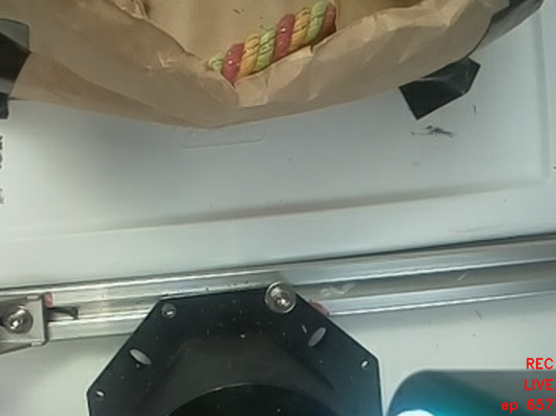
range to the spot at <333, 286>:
27cm
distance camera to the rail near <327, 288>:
27cm
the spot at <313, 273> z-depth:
26cm
